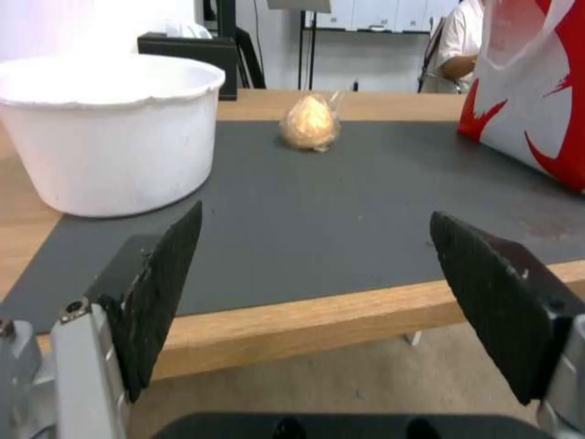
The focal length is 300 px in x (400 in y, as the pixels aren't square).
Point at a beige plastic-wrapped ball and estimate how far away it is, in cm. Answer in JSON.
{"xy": [310, 124], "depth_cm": 45.6}
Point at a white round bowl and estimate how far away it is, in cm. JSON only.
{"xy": [109, 130], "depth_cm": 26.6}
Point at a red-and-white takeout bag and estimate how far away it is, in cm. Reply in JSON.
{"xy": [537, 91], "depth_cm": 41.9}
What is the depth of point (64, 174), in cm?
28.4
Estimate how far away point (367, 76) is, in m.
3.13
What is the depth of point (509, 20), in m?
0.43
